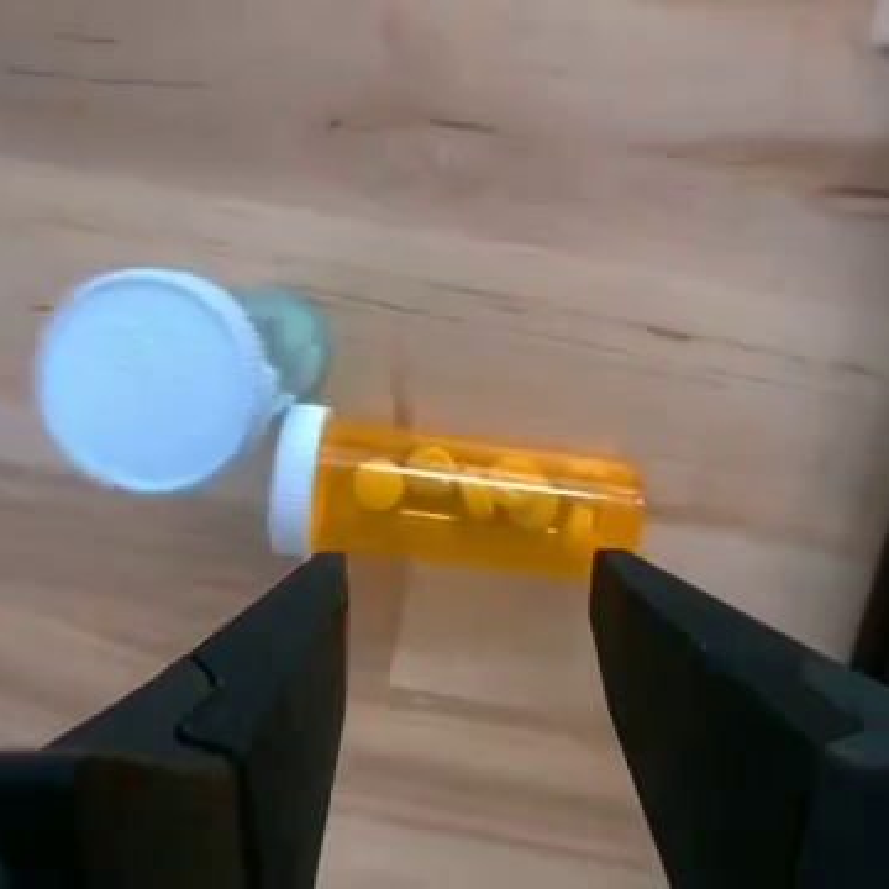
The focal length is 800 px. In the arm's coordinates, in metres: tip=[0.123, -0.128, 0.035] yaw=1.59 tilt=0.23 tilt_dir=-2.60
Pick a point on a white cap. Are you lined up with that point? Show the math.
White cap: at (156, 383)
Going straight down, the gripper lands at: (488, 523)
Offset right in the picture ≈ -0.037 m
Offset up in the picture ≈ 0.029 m
Picture right, in the arm's axes = (cos(yaw), sin(yaw)) = (cos(1.59), sin(1.59)) = (-0.019, 1.000)
Picture up, in the arm's axes = (-sin(yaw), cos(yaw)) = (-1.000, -0.019)
Move = offset right · picture right + offset up · picture up = -0.037 · (-0.019, 1.000) + 0.029 · (-1.000, -0.019) = (-0.028, -0.038) m
Goal = tip + move = (0.123, -0.128) + (-0.028, -0.038) = (0.095, -0.166) m
Distance to move = √((-0.028)² + (-0.038)²) = 0.047 m
Lined up (within 0.02 m)? 0.047 ≥ 0.02, so no
